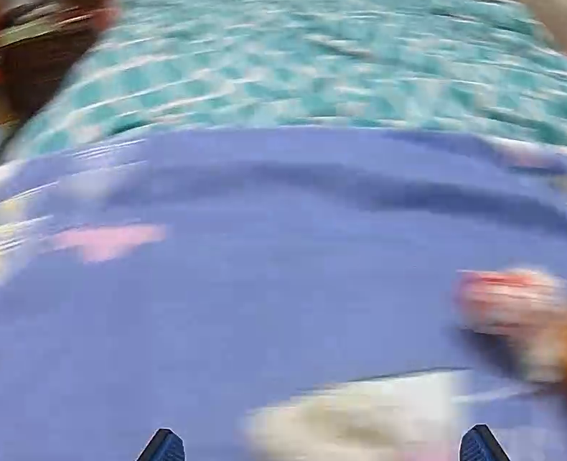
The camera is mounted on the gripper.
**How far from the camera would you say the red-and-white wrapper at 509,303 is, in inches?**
9.0in

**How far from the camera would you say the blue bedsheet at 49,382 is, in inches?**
8.6in

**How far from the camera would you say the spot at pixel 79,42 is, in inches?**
56.3in

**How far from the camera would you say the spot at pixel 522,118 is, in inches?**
24.2in

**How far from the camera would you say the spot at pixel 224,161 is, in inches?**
15.7in

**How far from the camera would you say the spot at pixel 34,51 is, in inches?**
55.4in

